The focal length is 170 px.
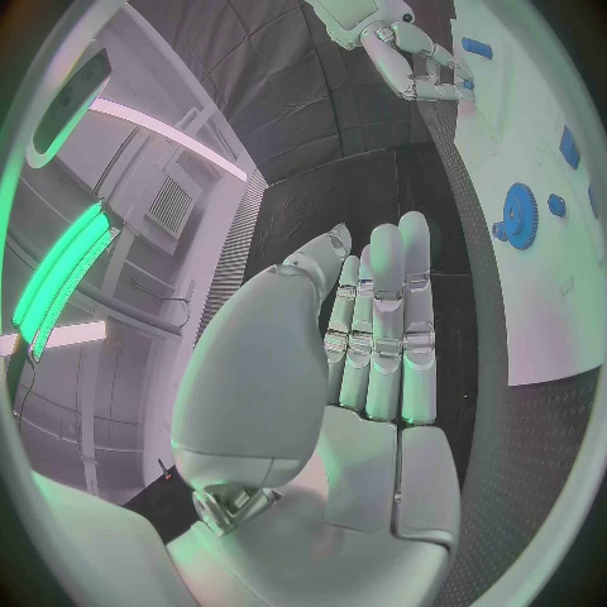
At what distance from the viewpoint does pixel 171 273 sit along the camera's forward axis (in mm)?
1666

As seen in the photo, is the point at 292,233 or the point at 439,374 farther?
the point at 292,233

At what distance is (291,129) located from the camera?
93.5cm

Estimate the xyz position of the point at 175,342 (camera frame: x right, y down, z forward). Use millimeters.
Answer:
(-1213, 282, 1291)

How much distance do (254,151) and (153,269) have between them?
1517mm

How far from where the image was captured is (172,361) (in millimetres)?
1234

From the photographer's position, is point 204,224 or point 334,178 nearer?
point 334,178

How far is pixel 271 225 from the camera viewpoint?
1.155 metres

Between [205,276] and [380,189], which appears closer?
[380,189]

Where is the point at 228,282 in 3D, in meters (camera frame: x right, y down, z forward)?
(-0.591, -0.130, 1.209)

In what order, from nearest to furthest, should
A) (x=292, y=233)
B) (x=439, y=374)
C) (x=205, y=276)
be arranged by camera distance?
(x=439, y=374) < (x=292, y=233) < (x=205, y=276)

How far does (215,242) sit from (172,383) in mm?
1132

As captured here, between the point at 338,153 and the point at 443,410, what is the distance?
133.4 cm

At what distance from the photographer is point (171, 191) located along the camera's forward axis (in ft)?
4.598

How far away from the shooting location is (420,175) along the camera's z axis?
736 millimetres

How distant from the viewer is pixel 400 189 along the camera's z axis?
77.4 cm

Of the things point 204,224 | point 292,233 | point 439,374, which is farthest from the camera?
point 204,224

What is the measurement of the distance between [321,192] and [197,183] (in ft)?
6.047

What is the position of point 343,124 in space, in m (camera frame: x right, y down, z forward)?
(0.233, -0.909, 0.842)

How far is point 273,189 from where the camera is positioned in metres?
1.290

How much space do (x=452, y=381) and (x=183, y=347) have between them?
1804 millimetres

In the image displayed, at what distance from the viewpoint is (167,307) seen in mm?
1565

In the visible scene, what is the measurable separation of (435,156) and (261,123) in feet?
3.788
